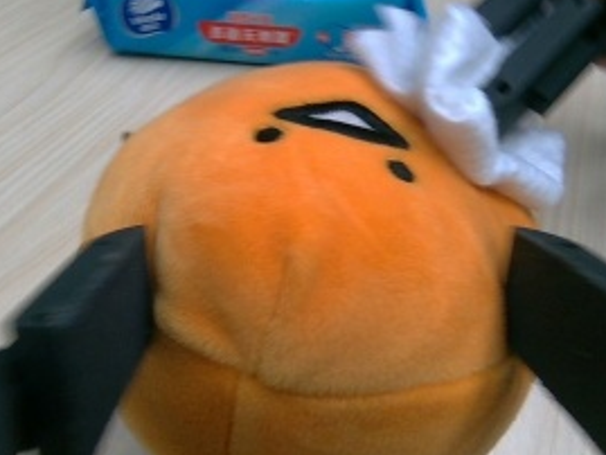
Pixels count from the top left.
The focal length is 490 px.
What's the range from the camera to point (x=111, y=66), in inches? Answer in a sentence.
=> Seen from the camera, point (x=111, y=66) lies at a depth of 12.0in.
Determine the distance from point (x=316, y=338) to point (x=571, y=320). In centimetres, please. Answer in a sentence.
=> The vector from point (x=316, y=338) to point (x=571, y=320) has a length of 3.9cm.
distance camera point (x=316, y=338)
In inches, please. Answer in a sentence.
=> Point (x=316, y=338) is at a depth of 2.9in.
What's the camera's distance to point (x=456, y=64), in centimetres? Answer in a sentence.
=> Along the camera's viewing axis, point (x=456, y=64) is 11.1cm out.
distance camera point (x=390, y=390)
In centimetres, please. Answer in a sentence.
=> Relative to the camera, point (x=390, y=390) sits at a depth of 7.6cm.
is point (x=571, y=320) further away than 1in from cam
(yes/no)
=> yes
